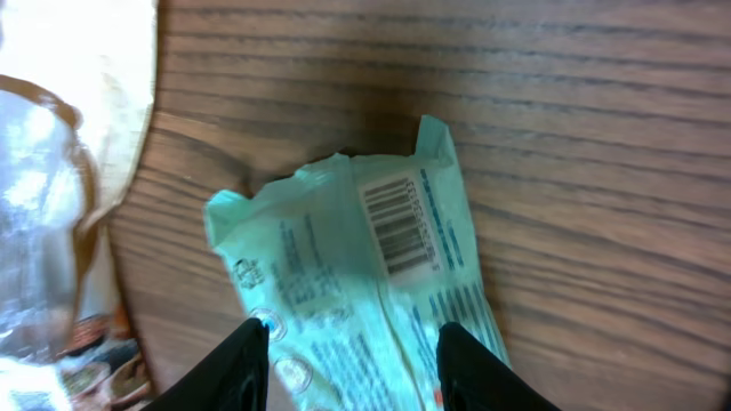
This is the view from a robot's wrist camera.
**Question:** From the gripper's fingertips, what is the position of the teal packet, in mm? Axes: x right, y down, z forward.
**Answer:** [-4, -21, 14]

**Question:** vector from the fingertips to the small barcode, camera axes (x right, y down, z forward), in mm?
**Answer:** [9, -36, 13]

